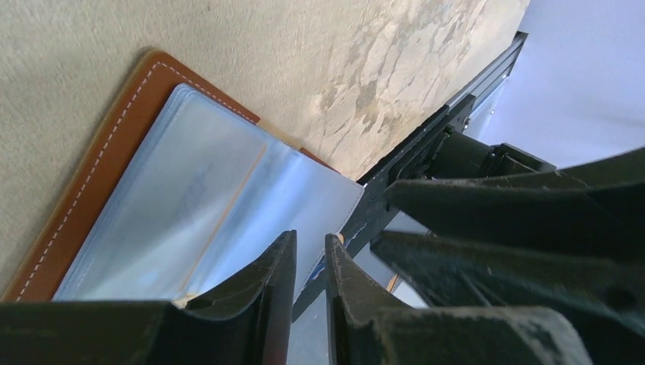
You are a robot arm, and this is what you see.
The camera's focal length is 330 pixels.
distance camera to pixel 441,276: 13.5 cm
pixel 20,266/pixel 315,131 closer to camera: pixel 20,266
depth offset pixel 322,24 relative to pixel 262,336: 9.5 cm
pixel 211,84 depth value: 12.6 cm
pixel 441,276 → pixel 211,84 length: 12.0 cm
